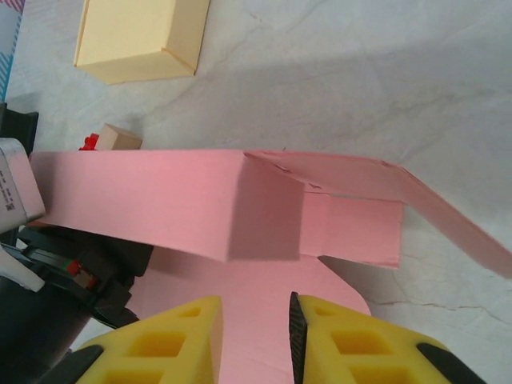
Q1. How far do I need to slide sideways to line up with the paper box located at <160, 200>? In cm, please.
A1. 3.7 centimeters to the left

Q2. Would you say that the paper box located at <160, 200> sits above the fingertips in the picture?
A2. yes

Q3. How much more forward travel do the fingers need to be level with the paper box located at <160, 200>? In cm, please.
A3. 4.0 centimeters

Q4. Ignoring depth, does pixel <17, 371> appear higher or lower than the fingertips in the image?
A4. lower

